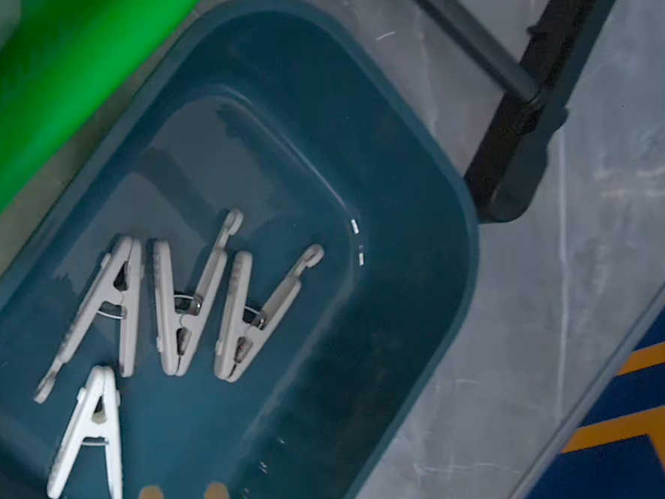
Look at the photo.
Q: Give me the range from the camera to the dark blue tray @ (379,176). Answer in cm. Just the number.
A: 25
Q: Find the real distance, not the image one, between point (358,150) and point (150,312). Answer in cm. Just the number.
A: 12
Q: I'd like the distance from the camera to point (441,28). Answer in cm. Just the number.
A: 31
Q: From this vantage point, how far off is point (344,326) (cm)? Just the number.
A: 28
